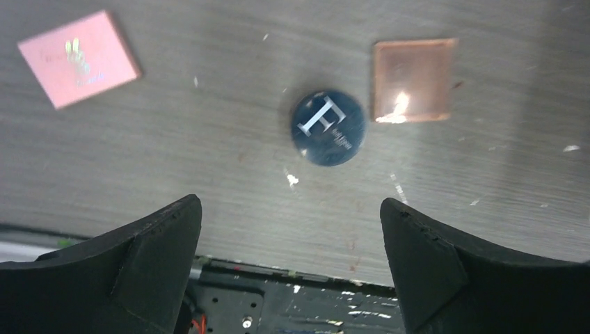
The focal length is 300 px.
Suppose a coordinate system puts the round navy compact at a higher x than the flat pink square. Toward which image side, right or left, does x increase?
right
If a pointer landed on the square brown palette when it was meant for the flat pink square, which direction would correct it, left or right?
left
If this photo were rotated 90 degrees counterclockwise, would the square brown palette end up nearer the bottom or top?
top
